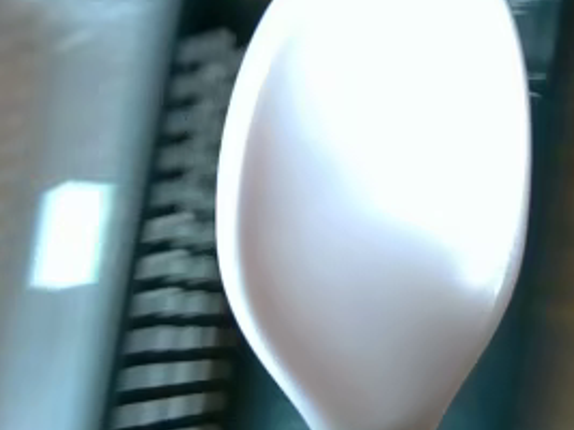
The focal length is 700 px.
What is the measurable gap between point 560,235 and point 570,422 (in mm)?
69

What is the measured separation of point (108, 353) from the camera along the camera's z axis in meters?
0.207

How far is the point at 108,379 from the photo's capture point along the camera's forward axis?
206mm

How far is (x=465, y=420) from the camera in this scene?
246 mm

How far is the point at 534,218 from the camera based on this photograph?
25.6 cm

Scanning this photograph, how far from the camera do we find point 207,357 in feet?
0.833

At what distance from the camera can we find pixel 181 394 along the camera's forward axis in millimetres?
241

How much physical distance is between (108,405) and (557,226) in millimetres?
168

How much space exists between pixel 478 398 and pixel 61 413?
177 mm

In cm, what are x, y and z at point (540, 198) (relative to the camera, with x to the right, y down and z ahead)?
(9.6, -0.6, 25.6)

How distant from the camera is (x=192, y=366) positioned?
0.804 feet

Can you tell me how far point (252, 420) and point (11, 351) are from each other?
0.118 metres

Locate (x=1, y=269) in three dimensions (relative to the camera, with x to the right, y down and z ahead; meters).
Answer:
(-0.125, 0.025, 0.322)

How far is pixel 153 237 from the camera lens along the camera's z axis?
21.7 centimetres

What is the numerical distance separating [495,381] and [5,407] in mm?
213

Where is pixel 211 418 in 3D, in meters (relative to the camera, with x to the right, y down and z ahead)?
(-0.028, 0.077, 0.264)

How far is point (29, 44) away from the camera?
1.044 ft

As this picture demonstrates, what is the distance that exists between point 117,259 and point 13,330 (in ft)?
0.453
